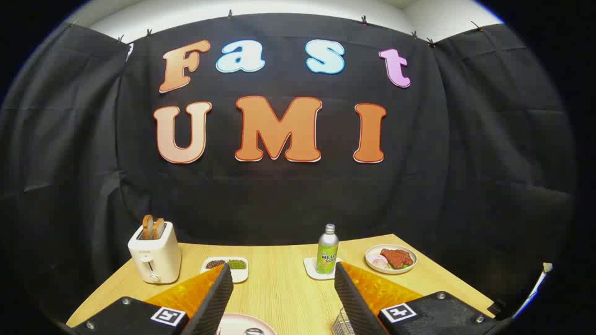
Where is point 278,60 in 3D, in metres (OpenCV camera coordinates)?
(-0.077, -0.561, 0.801)

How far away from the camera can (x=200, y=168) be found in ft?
2.69

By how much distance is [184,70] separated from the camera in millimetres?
762

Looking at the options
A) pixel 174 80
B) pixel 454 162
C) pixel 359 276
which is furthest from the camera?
pixel 454 162

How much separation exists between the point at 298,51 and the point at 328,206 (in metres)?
0.84

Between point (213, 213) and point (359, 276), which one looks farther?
point (213, 213)

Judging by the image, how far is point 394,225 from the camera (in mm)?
927

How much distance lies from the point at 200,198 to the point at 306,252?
531 millimetres

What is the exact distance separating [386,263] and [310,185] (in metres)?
0.48

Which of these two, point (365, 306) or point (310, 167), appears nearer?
point (365, 306)

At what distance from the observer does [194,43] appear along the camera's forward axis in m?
0.75

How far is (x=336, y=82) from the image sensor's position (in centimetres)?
83.7

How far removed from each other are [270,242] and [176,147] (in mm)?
668

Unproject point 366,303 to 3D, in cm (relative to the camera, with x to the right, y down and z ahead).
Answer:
(3.7, 7.7, 7.6)

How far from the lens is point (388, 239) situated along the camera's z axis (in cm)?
78.7

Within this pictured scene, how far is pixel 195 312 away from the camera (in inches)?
2.47

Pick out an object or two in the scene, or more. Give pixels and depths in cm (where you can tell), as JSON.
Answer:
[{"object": "table", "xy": [290, 299], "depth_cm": 43.0}, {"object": "green bottle", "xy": [327, 250], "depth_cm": 53.0}, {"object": "wire cutlery holder", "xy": [344, 330]}, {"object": "white toaster", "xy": [154, 254], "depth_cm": 39.4}]

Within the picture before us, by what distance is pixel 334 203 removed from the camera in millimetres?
884
